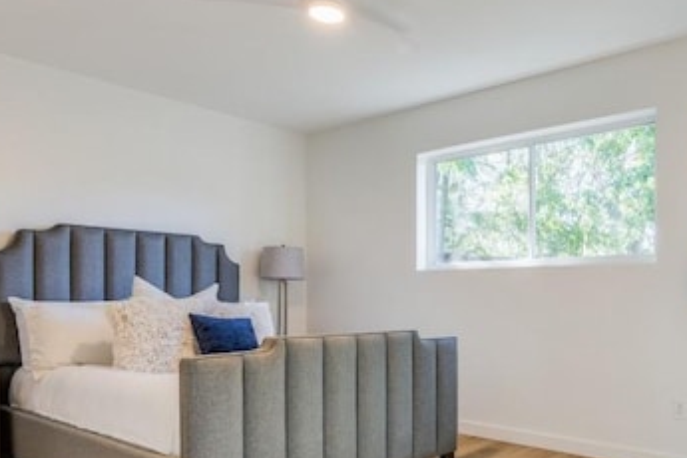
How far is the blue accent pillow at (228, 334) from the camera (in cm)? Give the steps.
Edges: (192, 334), (255, 329)
Actual size: about 34.6 cm
Apparent size = sqrt((255 - 192)^2 + (334 - 329)^2) = 63 px
Focal length: about 600 px
Distance = focal length * actual size / apparent size = 600 * 34.6 / 63 = 329.5 cm
